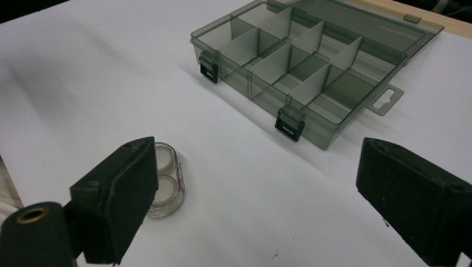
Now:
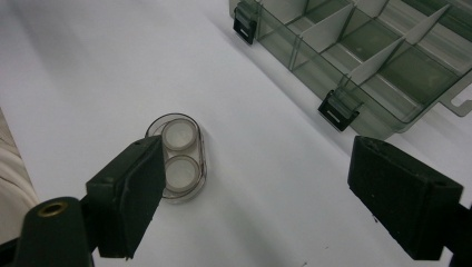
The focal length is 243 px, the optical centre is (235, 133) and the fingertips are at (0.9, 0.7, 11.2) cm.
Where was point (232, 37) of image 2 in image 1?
[200, 79]
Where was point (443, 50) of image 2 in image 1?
[372, 69]
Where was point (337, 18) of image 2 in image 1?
[280, 54]
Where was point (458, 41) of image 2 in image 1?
[378, 62]
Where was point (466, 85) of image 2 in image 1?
[385, 90]
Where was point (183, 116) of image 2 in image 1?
[161, 144]
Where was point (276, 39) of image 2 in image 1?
[236, 77]
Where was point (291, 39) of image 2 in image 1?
[244, 74]
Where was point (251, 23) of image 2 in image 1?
[212, 66]
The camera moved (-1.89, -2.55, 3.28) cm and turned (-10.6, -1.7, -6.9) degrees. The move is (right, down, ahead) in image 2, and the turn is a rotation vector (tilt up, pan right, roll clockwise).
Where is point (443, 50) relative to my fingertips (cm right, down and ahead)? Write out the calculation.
In image 1: (372, 69)
Lens distortion: small
With the camera's turn undone = (372, 69) rotated by (10.6, 1.7, 6.9) degrees = (401, 36)
Parallax in x = 401 - 443 = -42 px
Pixels from centre = 401 - 235 = 166 px
Depth = (focal length * move right - pixels from centre * move ahead) / parallax = (243 * (-1.89) - 166 * 3.28) / (-42) = (-459.27 - 544.48) / (-42) = -1003.75 / (-42) = 23.9 cm
Right of the camera: about 20.7 cm
Down from the camera: about -8.2 cm
From the fingertips = (right, down, depth) - fingertips = (20.7, -8.2, 23.9) - (0.9, 0.7, 11.2) = (19.8, -8.9, 12.7) cm
Between the fingers? no
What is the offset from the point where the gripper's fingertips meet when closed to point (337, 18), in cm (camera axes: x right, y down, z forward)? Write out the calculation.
In image 1: (280, 54)
Lens distortion: small
With the camera's turn undone = (280, 54) rotated by (10.6, 1.7, 6.9) degrees = (304, 7)
Parallax in x = 304 - 337 = -33 px
Pixels from centre = 304 - 235 = 69 px
Depth = (focal length * move right - pixels from centre * move ahead) / parallax = (243 * (-1.89) - 69 * 3.28) / (-33) = (-459.27 - 226.32) / (-33) = -685.59 / (-33) = 20.8 cm
Right of the camera = (x - centre x) * depth / focal length = (337 - 235) * 20.8 / 243 = 8.7 cm
Down from the camera = (y - centre y) * depth / focal length = (18 - 133) * 20.8 / 243 = -9.8 cm
From the fingertips = (right, down, depth) - fingertips = (8.7, -9.8, 20.8) - (0.9, 0.7, 11.2) = (7.8, -10.5, 9.6) cm
Between the fingers? no
